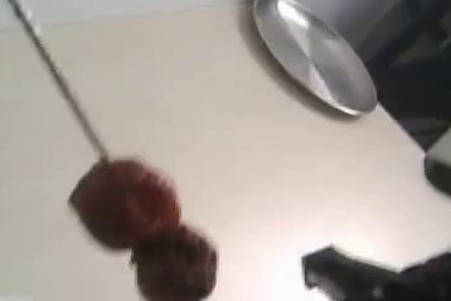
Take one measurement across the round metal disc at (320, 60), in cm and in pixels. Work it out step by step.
Actual size ≈ 20.2 cm
Edge pixels: (254, 0), (373, 108)
Size in the image = √((373 − 254)² + (108 − 0)²) = 161 px
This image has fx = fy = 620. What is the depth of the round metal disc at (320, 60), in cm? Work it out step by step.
Distance from the camera = focal length × actual size ÷ size in the image = 620 × 20.2 ÷ 161 = 77.8 cm
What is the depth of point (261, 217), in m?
0.526
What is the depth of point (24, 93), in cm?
43.5
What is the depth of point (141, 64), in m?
0.548
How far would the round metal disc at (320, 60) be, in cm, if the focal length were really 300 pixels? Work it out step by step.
Distance from the camera = focal length × actual size ÷ size in the image = 300 × 20.2 ÷ 161 = 37.6 cm
